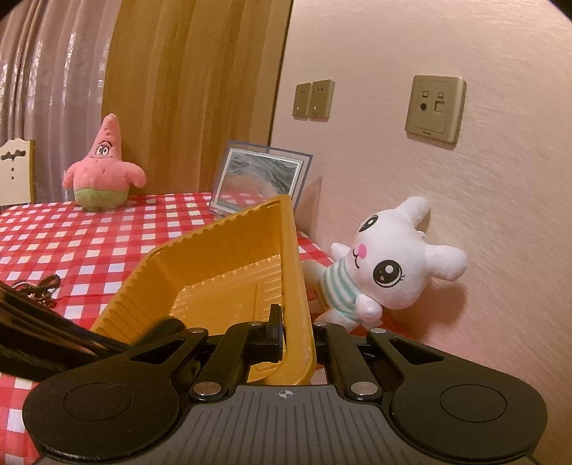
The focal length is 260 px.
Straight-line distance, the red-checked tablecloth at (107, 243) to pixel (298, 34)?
0.688 m

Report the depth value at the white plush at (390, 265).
0.238 m

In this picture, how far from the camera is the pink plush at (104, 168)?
0.498 m

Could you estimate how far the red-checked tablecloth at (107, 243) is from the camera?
0.418 m

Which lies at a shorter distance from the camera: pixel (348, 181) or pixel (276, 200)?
Pixel (276, 200)

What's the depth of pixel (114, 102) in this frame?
0.521 m

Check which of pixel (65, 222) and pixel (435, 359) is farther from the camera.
Pixel (65, 222)

